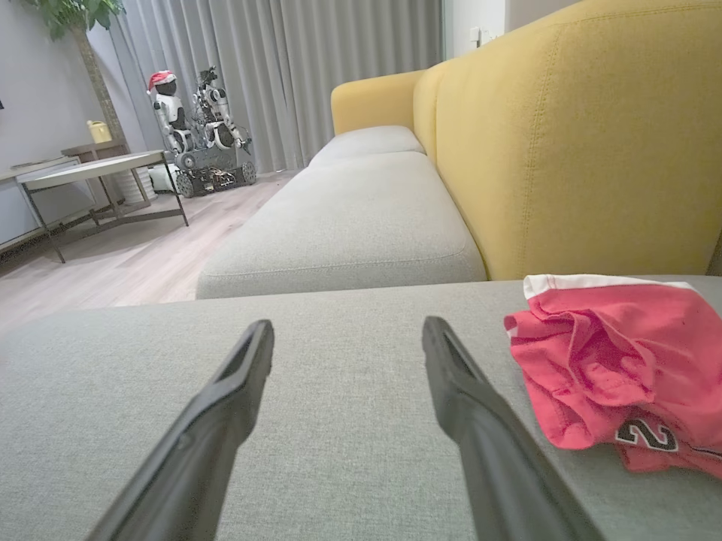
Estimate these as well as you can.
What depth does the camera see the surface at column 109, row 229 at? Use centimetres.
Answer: 256.7 centimetres
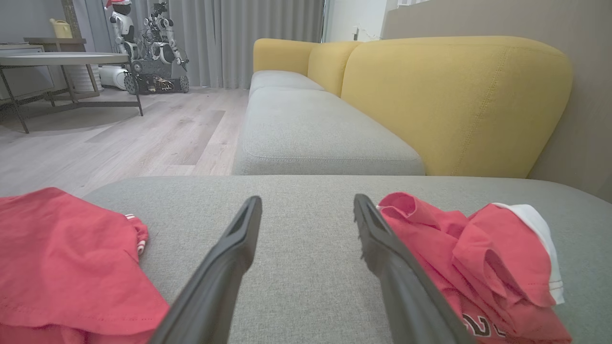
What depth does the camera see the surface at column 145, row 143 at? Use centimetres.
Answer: 143.6 centimetres
